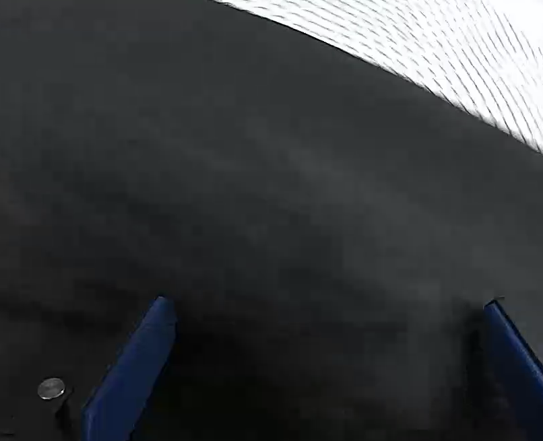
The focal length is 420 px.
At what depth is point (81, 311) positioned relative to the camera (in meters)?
0.109

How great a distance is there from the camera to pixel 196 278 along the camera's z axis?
119 mm

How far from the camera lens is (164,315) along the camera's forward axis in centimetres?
10.8

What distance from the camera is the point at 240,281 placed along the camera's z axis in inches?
4.76

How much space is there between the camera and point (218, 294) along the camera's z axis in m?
0.118

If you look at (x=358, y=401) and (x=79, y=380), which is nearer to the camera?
(x=79, y=380)

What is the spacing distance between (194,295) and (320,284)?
37mm

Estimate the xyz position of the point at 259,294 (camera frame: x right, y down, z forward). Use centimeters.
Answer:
(-0.4, 2.2, 12.0)

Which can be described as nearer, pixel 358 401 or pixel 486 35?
pixel 358 401

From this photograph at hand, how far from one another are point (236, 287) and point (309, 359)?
29mm

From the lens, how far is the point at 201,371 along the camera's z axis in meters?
0.109

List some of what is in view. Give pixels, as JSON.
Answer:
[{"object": "pants", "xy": [244, 167]}]

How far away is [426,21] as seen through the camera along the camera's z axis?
209 millimetres

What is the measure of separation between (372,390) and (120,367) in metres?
0.070

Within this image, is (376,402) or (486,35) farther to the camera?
(486,35)

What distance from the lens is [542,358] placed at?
8.0cm

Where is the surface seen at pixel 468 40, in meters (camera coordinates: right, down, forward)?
(0.117, -0.109, 0.213)

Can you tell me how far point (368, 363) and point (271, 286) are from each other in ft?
0.120
